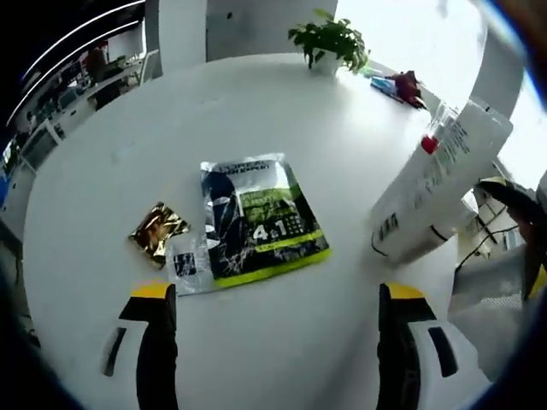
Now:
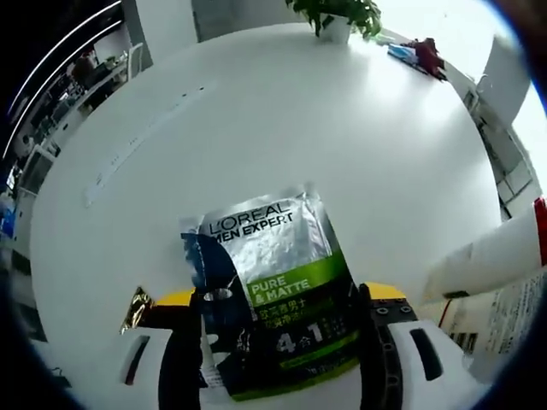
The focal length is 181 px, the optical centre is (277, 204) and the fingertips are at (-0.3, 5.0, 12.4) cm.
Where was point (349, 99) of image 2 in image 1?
[330, 120]
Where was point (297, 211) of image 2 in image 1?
[273, 164]
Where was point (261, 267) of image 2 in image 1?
[249, 187]
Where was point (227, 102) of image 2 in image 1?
[233, 111]
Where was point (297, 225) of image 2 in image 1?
[272, 170]
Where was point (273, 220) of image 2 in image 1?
[259, 167]
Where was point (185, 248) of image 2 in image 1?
[203, 177]
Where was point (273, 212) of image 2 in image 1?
[258, 164]
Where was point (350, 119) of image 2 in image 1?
[330, 134]
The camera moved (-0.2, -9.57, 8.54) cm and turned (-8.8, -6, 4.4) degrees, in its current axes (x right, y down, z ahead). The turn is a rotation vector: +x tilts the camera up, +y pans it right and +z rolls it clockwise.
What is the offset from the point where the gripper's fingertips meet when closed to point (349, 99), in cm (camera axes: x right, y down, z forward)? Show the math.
Match in image 1: (330, 120)
Lens distortion: too large to triangulate
Depth by eye ≈ 22.5 cm
Right of the camera ≈ 10.9 cm
Down from the camera ≈ -15.9 cm
From the fingertips = (right, down, depth) − fingertips = (10.9, -15.9, 22.5) − (-0.3, 5.0, 12.4) = (11.2, -20.9, 10.1) cm
Between the fingers? no
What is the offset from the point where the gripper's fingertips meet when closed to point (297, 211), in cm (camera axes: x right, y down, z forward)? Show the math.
Match in image 1: (273, 164)
Lens distortion: small
Without the rotation = (273, 164) rotated by (8.8, 6, -4.4) degrees = (288, 133)
Parallax in y = 133 − 211 = -78 px
Pixels from centre = 133 − 204 = -71 px
Depth = (focal length × move down − pixels from centre × move ahead) ÷ parallax = (181 × (-9.57) − (-71) × 8.54) ÷ (-78) = (-1732.17 − (-606.34)) ÷ (-78) = -1125.83 ÷ (-78) = 14.4 cm
Right of the camera = (x − centre x) × depth ÷ focal length = (297 − 277) × 14.4 ÷ 181 = 1.6 cm
Down from the camera = (y − centre y) × depth ÷ focal length = (211 − 204) × 14.4 ÷ 181 = 0.6 cm
From the fingertips = (right, down, depth) − fingertips = (1.6, 0.6, 14.4) − (-0.3, 5.0, 12.4) = (1.9, -4.4, 2.0) cm
Between the fingers? no
